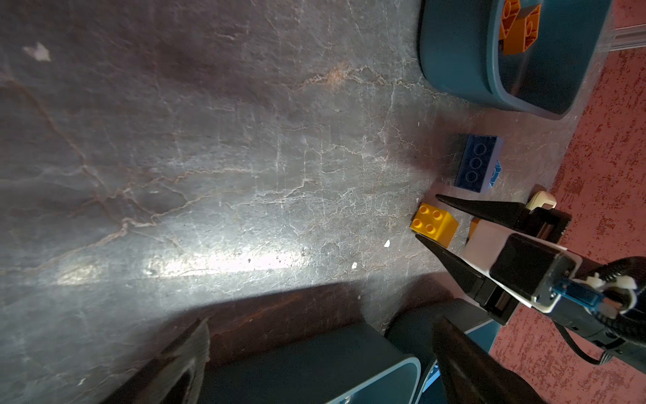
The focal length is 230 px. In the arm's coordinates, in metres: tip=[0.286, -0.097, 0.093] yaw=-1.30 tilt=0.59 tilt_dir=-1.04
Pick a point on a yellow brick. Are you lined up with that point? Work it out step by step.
Yellow brick: at (434, 222)
Where the gripper would land: (253, 242)
Offset right in the image ≈ 0.198 m
Offset up in the image ≈ -0.025 m (measured in the arm's xy plane; from this camera angle, the point appears above the landing spot)
Image right, in the arm's axes = (cos(yaw), sin(yaw)) = (cos(-1.30), sin(-1.30)) = (0.267, -0.964)
Image up, in the arm's axes = (-sin(yaw), cos(yaw)) = (0.964, 0.267)
Move = offset right · image right + offset up · image up = 0.198 · (0.267, -0.964) + (-0.025) · (0.964, 0.267) = (0.029, -0.198) m
New position = tip + move = (0.286, -0.097) + (0.029, -0.198) = (0.315, -0.295) m
Length of the move = √(0.029² + (-0.198)²) = 0.200 m
Lined up (within 0.02 m)? 0.200 ≥ 0.02, so no
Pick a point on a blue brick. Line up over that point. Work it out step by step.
Blue brick: at (483, 147)
Where the gripper would land: (253, 242)
Offset right in the image ≈ 0.287 m
Offset up in the image ≈ 0.048 m
Image right, in the arm's axes = (cos(yaw), sin(yaw)) = (cos(-1.30), sin(-1.30)) = (0.267, -0.964)
Image up, in the arm's axes = (-sin(yaw), cos(yaw)) = (0.964, 0.267)
Move = offset right · image right + offset up · image up = 0.287 · (0.267, -0.964) + 0.048 · (0.964, 0.267) = (0.123, -0.264) m
New position = tip + move = (0.286, -0.097) + (0.123, -0.264) = (0.409, -0.361) m
Length of the move = √(0.123² + (-0.264)²) = 0.291 m
Lined up to begin with (within 0.02 m)? 0.291 ≥ 0.02, so no
